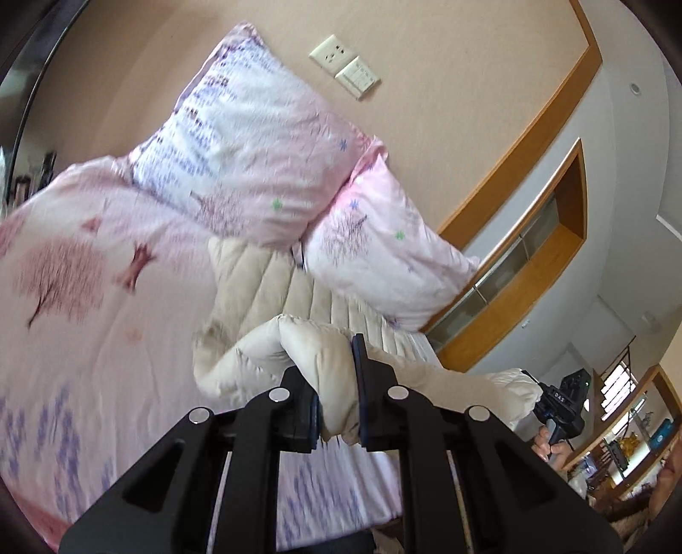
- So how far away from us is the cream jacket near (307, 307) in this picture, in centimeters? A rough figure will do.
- Depth: 39 centimeters.
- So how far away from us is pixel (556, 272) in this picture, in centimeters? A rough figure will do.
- Depth: 151 centimeters.
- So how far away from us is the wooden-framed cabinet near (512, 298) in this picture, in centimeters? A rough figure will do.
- Depth: 168 centimeters.
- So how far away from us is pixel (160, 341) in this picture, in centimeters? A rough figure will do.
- Depth: 22 centimeters.
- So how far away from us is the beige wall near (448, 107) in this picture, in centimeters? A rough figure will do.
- Depth: 59 centimeters.
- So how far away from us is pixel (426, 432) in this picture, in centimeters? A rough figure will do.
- Depth: 6 centimeters.
